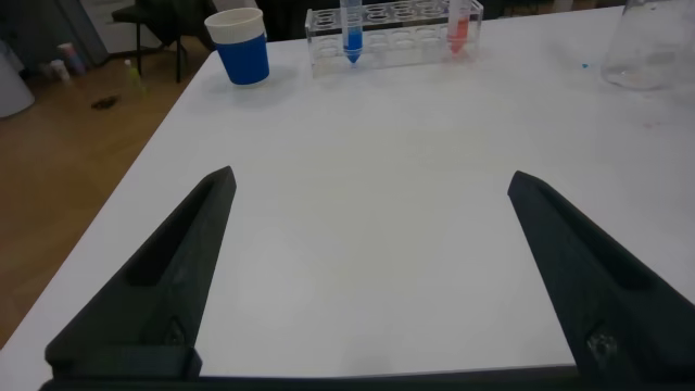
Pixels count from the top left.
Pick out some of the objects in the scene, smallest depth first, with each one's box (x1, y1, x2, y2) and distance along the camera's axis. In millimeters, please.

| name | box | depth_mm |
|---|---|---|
| clear glass flask | [602, 0, 695, 90] | 371 |
| blue and white paper cup | [204, 8, 269, 86] | 445 |
| tube with red liquid | [447, 0, 471, 54] | 470 |
| tube with blue liquid | [340, 0, 363, 66] | 476 |
| clear plastic tube rack | [305, 0, 483, 77] | 578 |
| white bottle | [50, 60, 71, 83] | 2486 |

